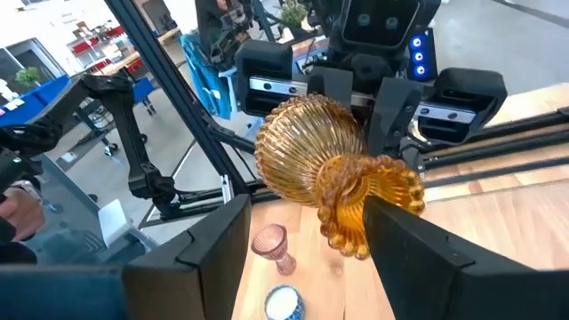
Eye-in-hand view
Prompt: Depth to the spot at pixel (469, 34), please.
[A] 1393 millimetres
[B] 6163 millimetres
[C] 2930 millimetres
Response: C

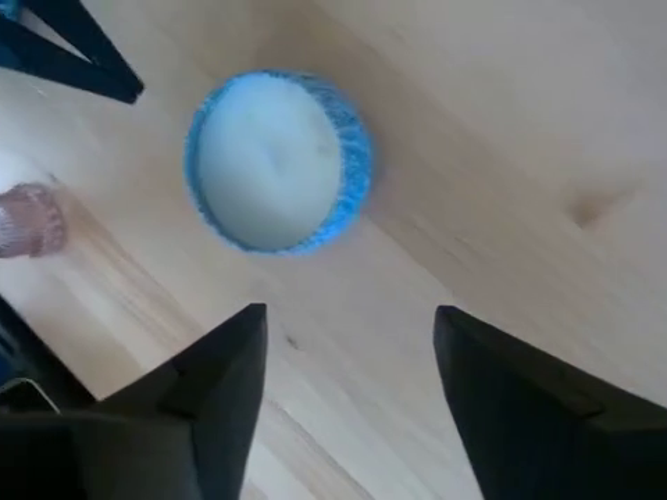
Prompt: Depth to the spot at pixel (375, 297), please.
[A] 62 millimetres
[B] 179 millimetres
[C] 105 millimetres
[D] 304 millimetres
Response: B

